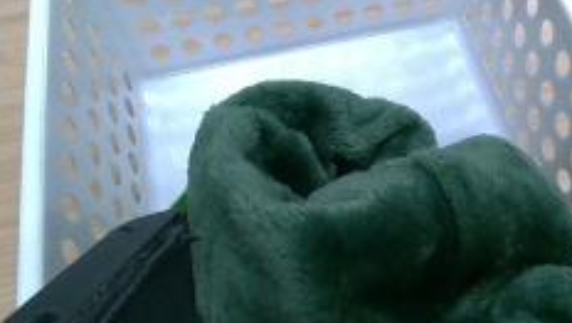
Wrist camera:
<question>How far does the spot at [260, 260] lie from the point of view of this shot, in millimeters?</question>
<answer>111</answer>
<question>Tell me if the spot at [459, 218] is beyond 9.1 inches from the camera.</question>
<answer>Nope</answer>
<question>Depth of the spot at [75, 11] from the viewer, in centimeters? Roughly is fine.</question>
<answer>21</answer>
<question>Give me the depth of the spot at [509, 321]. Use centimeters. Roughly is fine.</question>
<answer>12</answer>
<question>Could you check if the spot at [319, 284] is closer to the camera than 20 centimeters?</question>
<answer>Yep</answer>
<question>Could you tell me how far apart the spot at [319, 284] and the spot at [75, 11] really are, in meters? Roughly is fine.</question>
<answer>0.16</answer>
